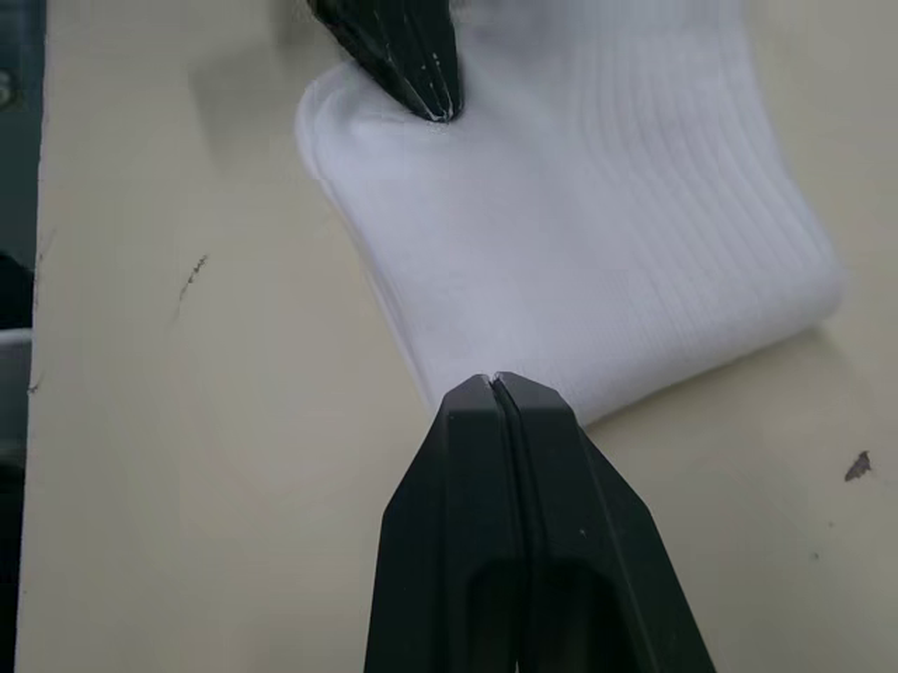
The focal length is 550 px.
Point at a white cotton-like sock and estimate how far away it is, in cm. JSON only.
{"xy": [604, 237], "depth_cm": 12.0}
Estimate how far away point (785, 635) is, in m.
0.09
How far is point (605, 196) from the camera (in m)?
0.12
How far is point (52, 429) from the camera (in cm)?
12.5
